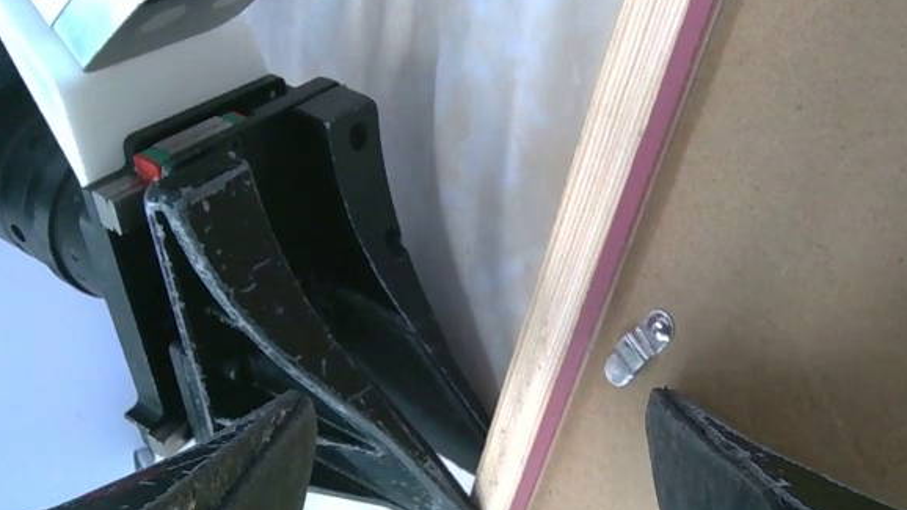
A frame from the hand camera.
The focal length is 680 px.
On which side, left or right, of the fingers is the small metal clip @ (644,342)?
Right, judging by the image.
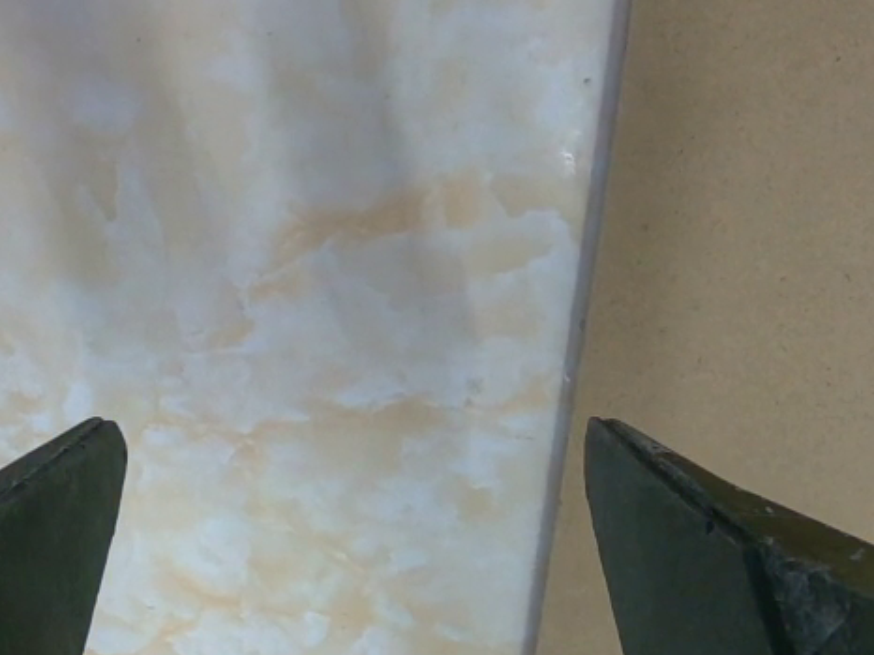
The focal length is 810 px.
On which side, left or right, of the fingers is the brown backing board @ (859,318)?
Right, judging by the image.
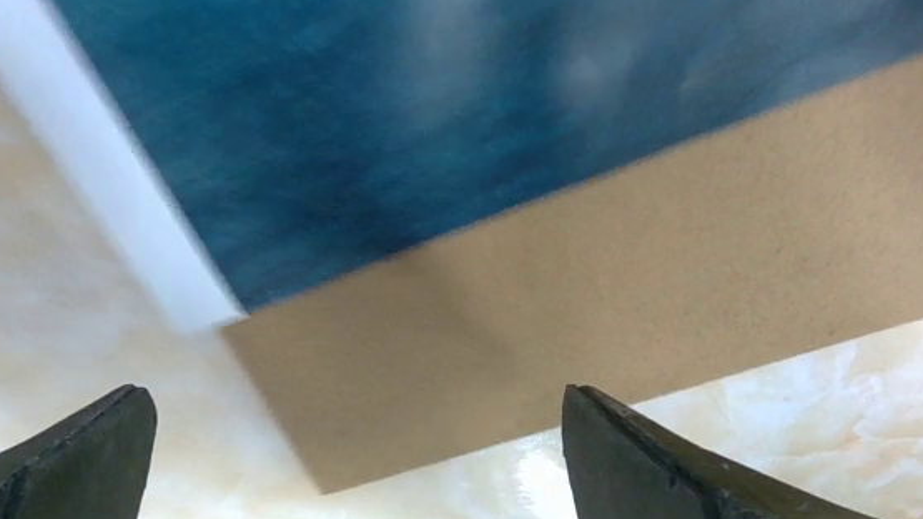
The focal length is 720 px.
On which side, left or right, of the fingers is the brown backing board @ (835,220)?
Right, judging by the image.
